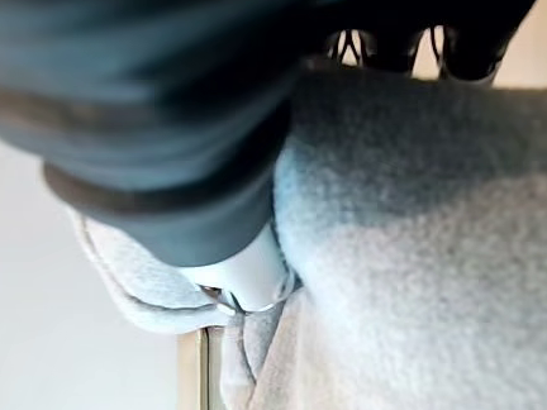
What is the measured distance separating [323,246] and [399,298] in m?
0.020

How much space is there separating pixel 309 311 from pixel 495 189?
5.8 centimetres

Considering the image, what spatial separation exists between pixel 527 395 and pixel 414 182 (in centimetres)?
4.5

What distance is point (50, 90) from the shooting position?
56mm

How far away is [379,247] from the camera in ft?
0.268

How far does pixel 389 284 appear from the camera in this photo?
8.1cm

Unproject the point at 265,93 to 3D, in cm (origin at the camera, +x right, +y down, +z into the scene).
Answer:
(-0.1, -1.8, 6.5)

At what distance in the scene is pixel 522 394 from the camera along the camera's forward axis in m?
0.070

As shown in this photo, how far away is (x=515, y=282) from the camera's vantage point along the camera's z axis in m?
0.071

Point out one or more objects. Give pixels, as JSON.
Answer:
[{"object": "cushion", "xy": [481, 335]}]

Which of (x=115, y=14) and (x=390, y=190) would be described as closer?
(x=115, y=14)

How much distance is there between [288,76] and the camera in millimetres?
68

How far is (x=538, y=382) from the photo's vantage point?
6.9 cm

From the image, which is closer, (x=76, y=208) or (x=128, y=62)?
(x=128, y=62)

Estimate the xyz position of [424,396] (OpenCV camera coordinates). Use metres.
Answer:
(0.032, 0.040, 0.079)

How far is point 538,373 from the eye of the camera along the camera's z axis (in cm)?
6.9

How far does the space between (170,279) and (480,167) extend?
8.4 centimetres

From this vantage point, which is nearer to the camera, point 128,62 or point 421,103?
point 128,62
